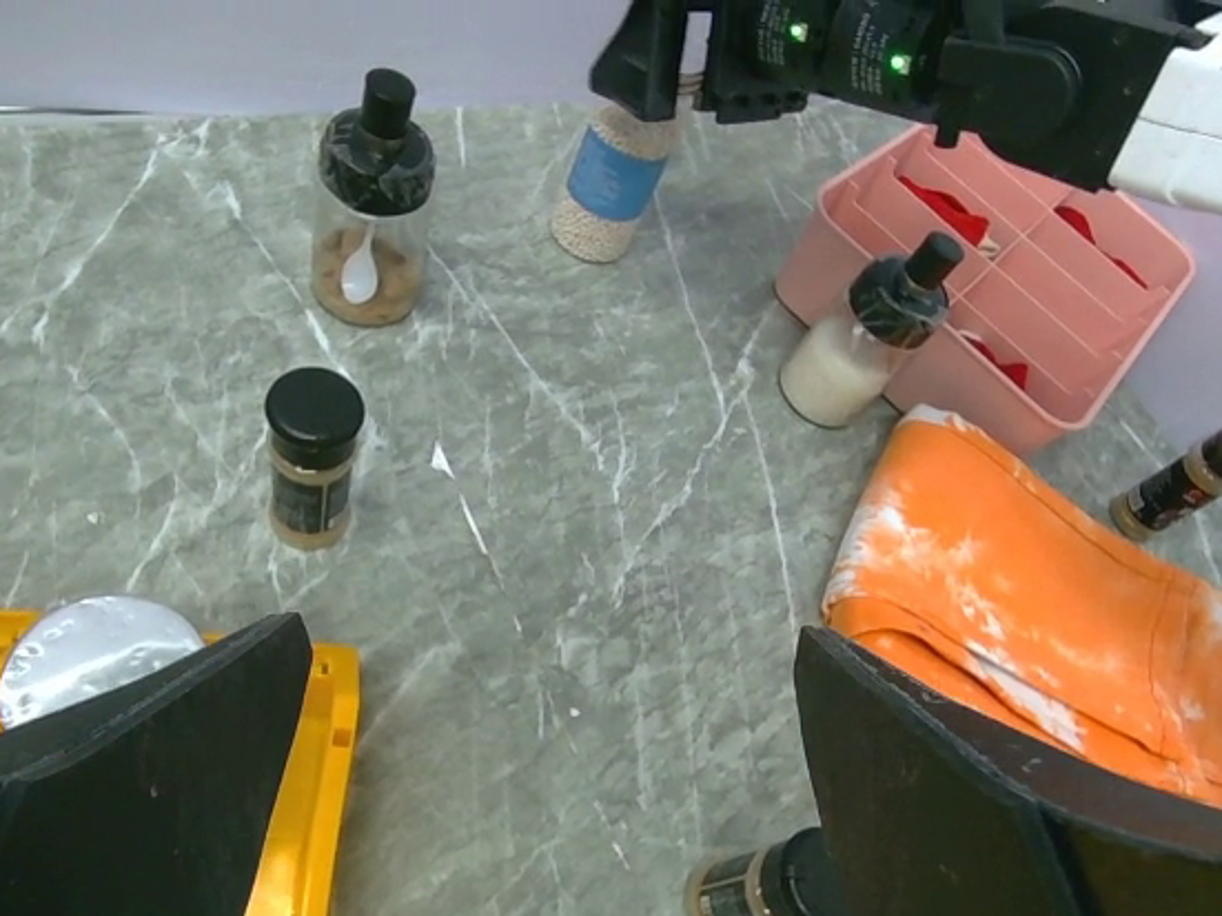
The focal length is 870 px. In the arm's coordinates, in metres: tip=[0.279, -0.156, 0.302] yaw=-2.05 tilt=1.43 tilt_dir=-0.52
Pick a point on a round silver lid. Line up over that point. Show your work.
Round silver lid: at (107, 642)
Going straight down, the gripper lands at: (377, 893)
Error right in the picture ≈ -0.100 m
Error up in the picture ≈ 0.041 m
Picture right, in the arm's axes = (cos(yaw), sin(yaw)) = (cos(-2.05), sin(-2.05)) = (-0.461, -0.887)
Picture up, in the arm's axes = (-sin(yaw), cos(yaw)) = (0.887, -0.461)
Move = error right * picture right + error up * picture up = -0.100 * (-0.461, -0.887) + 0.041 * (0.887, -0.461) = (0.082, 0.070) m
Goal = tip + move = (0.279, -0.156) + (0.082, 0.070) = (0.361, -0.086) m
Distance to move = sqrt(0.082^2 + 0.070^2) = 0.108 m
Lined up already (within 0.02 m)? 0.108 >= 0.02, so no
